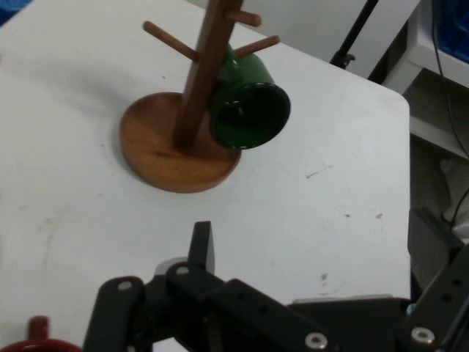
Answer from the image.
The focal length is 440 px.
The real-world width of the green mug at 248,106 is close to 88 millimeters.
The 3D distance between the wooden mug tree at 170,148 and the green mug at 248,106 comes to 106 millimeters.
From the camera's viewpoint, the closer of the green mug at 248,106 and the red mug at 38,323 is the red mug.
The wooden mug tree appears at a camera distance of 519 millimeters.
